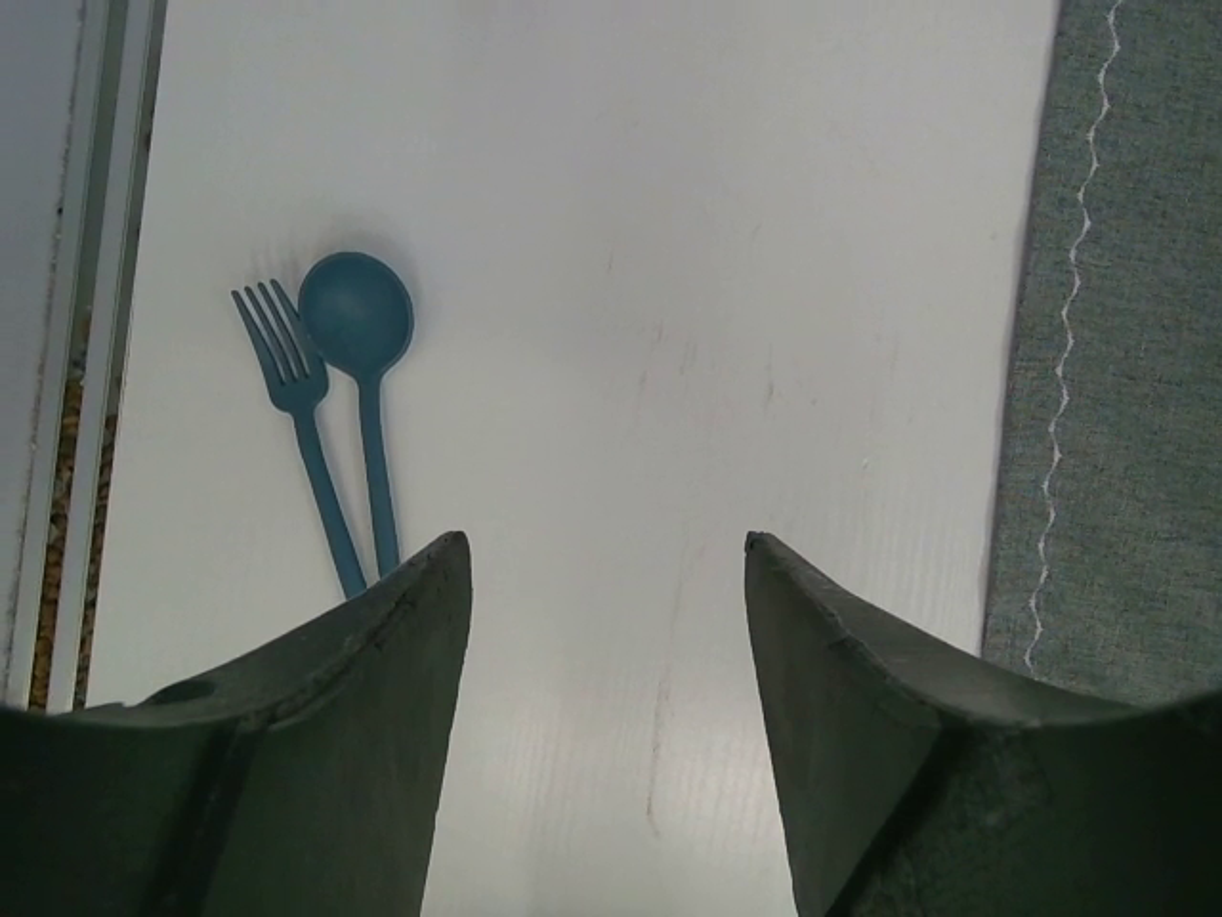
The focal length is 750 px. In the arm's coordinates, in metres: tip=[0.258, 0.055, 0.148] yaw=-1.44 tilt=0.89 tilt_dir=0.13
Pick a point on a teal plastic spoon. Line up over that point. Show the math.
Teal plastic spoon: pixel (354, 300)
Where the gripper would land: (612, 512)
Gap right in the picture ≈ -0.093 m
Gap up in the picture ≈ 0.079 m
Picture right, in the arm's axes = (cos(yaw), sin(yaw)) = (cos(-1.44), sin(-1.44)) = (0.130, -0.991)
Picture up, in the arm's axes = (-sin(yaw), cos(yaw)) = (0.991, 0.130)
Move = gap right * picture right + gap up * picture up = -0.093 * (0.130, -0.991) + 0.079 * (0.991, 0.130) = (0.066, 0.102) m
Target = tip + move = (0.258, 0.055) + (0.066, 0.102) = (0.324, 0.157) m
Distance to move = sqrt(0.066^2 + 0.102^2) = 0.121 m
Lined up to begin with (within 0.02 m)? 0.121 >= 0.02, so no
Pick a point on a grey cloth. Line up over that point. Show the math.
Grey cloth: pixel (1127, 602)
Where the gripper would land: (612, 512)
Gap right in the picture ≈ 0.203 m
Gap up in the picture ≈ -0.038 m
Picture right, in the arm's axes = (cos(yaw), sin(yaw)) = (cos(-1.44), sin(-1.44)) = (0.130, -0.991)
Picture up, in the arm's axes = (-sin(yaw), cos(yaw)) = (0.991, 0.130)
Move = gap right * picture right + gap up * picture up = 0.203 * (0.130, -0.991) + (-0.038) * (0.991, 0.130) = (-0.011, -0.206) m
Target = tip + move = (0.258, 0.055) + (-0.011, -0.206) = (0.247, -0.151) m
Distance to move = sqrt((-0.011)^2 + (-0.206)^2) = 0.206 m
Lined up to begin with (within 0.02 m)? 0.206 >= 0.02, so no
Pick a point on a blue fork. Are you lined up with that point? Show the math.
Blue fork: pixel (294, 373)
Where the gripper would land: (612, 512)
Gap right in the picture ≈ -0.120 m
Gap up in the picture ≈ 0.055 m
Picture right, in the arm's axes = (cos(yaw), sin(yaw)) = (cos(-1.44), sin(-1.44)) = (0.130, -0.991)
Picture up, in the arm's axes = (-sin(yaw), cos(yaw)) = (0.991, 0.130)
Move = gap right * picture right + gap up * picture up = -0.120 * (0.130, -0.991) + 0.055 * (0.991, 0.130) = (0.039, 0.126) m
Target = tip + move = (0.258, 0.055) + (0.039, 0.126) = (0.297, 0.181) m
Distance to move = sqrt(0.039^2 + 0.126^2) = 0.132 m
Lined up (within 0.02 m)? 0.132 >= 0.02, so no
